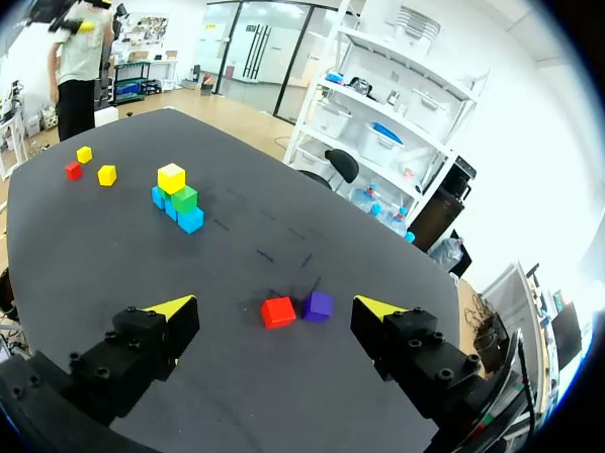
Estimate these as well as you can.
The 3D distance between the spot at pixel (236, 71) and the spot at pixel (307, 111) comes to 114.0 in.
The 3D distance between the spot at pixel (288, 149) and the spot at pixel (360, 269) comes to 60.4 in.
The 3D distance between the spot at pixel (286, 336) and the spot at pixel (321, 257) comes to 6.2 in.
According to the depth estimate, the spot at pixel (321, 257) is 14.5 in from the camera.
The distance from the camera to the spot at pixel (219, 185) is 16.0 in.
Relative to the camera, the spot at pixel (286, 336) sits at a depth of 9.7 in.
